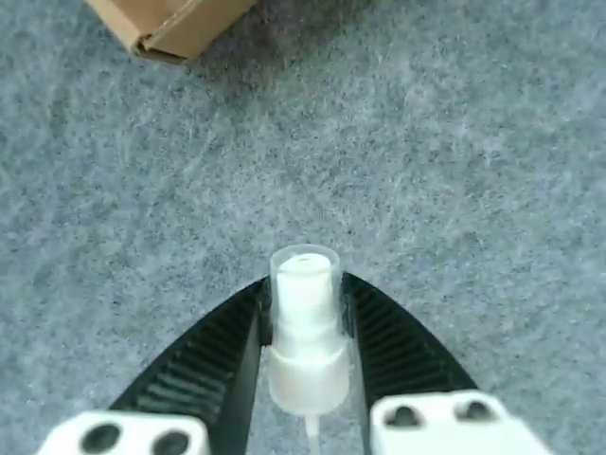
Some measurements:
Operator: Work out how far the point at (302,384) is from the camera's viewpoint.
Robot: 0.127 m
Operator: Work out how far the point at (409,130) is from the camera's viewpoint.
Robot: 0.150 m
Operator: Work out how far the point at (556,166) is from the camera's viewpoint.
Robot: 0.151 m
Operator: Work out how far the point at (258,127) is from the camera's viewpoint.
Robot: 0.153 m
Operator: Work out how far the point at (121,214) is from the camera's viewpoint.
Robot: 0.165 m
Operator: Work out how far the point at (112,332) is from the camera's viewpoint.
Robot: 0.181 m
